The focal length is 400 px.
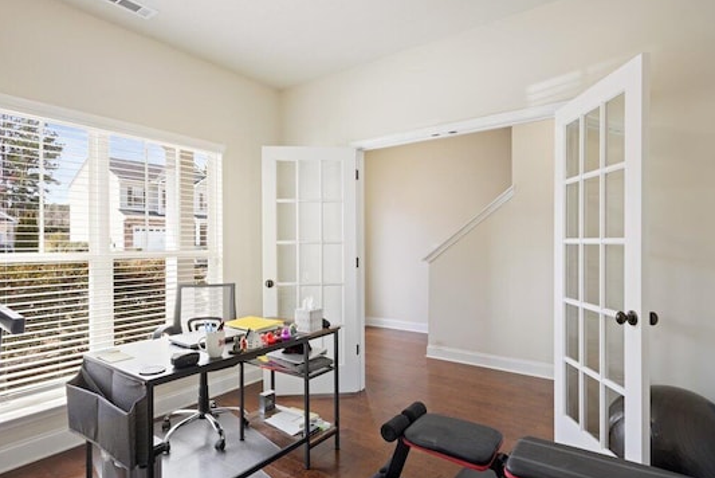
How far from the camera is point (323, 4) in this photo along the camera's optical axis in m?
2.63

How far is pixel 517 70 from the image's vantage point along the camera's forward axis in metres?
2.81

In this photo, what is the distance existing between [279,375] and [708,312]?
3002 millimetres

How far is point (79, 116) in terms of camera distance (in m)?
2.57

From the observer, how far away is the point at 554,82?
266 cm

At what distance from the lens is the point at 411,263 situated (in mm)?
6105

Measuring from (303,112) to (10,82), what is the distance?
226 centimetres

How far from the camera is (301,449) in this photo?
248cm

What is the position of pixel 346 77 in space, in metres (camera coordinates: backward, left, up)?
(-3.64, 0.10, 1.46)

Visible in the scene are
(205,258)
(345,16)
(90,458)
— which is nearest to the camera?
(90,458)

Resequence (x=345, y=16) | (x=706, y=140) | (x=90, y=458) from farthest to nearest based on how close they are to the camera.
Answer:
(x=345, y=16) → (x=706, y=140) → (x=90, y=458)

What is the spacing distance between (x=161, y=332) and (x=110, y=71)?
1.85m

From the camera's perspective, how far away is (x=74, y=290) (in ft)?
8.45

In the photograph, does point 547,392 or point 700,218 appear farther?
point 547,392

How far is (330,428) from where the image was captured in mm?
2522

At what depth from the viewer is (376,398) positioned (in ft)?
11.1

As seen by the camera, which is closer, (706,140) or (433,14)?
(706,140)

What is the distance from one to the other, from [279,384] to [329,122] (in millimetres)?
2438

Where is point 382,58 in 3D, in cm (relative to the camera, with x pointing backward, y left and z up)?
(-341, -21, 152)

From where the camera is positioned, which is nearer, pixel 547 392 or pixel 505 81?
pixel 505 81

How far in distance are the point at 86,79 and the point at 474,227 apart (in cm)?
378

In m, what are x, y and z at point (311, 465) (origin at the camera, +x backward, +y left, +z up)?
(-2.29, 0.27, -1.34)

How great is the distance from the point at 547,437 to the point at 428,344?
2120 millimetres
